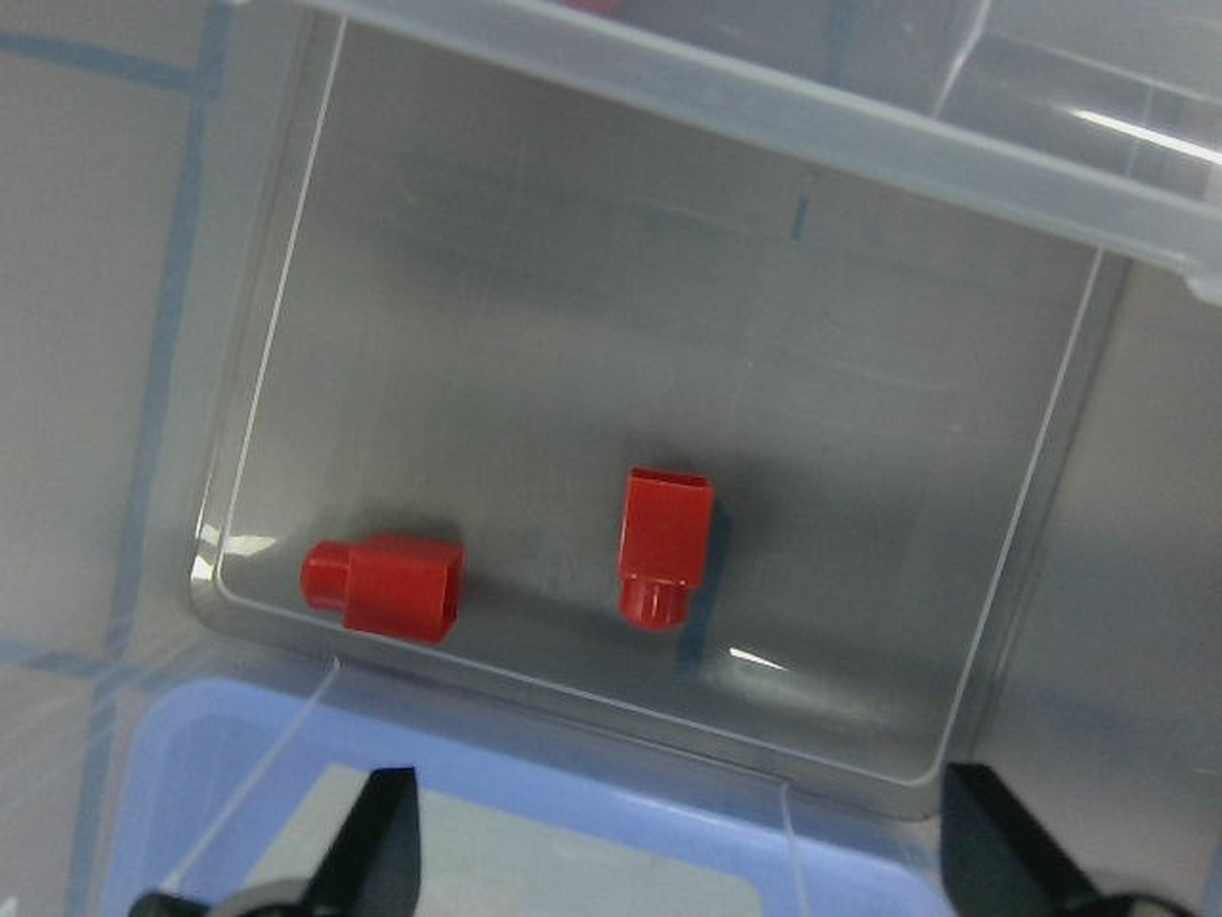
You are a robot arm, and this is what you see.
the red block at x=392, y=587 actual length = 5.9 cm.
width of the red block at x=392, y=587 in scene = 3.7 cm.
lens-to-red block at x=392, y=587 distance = 32.7 cm.
